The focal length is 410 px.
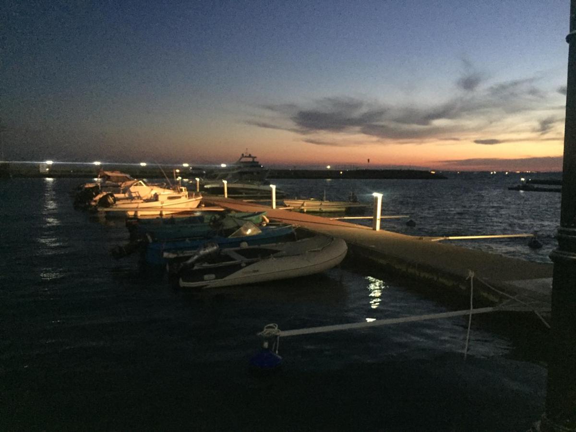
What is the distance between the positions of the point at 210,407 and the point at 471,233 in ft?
75.8

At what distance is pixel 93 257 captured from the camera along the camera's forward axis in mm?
15203

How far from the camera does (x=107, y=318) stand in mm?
8883

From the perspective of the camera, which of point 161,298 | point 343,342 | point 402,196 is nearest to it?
point 343,342

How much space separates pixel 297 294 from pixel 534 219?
35.2 metres

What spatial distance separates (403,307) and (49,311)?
7.96 metres

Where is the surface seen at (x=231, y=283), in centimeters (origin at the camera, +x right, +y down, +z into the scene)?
(-145, 175, 1065)

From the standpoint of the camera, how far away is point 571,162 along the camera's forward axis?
2102 millimetres

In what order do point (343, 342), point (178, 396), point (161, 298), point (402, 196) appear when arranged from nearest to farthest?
point (178, 396)
point (343, 342)
point (161, 298)
point (402, 196)

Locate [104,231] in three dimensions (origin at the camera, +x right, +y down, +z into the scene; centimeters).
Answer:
(-952, 79, 2153)

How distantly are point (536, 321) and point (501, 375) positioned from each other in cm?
208

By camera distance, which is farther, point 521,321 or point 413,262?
point 413,262

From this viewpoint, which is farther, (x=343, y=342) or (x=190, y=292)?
(x=190, y=292)

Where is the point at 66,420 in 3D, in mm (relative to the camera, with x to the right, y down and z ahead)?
(-2686, 2488, 5035)

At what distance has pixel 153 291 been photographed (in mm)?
10992

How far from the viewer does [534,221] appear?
35844 millimetres

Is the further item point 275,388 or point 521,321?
point 521,321

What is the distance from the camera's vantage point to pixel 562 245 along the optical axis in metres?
2.12

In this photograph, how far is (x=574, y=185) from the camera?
2064mm

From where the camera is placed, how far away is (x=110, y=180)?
40406 millimetres

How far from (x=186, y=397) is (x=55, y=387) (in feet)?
6.52

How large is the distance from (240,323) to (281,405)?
10.6ft

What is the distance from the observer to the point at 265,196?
136 feet
